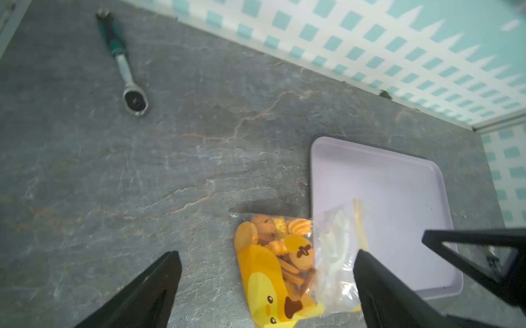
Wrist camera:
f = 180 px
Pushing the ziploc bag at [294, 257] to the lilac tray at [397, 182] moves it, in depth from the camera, farther
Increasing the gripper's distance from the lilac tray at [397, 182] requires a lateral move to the left.
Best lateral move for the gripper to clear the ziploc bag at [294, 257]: left.
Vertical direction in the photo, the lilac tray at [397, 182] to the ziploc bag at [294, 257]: down.
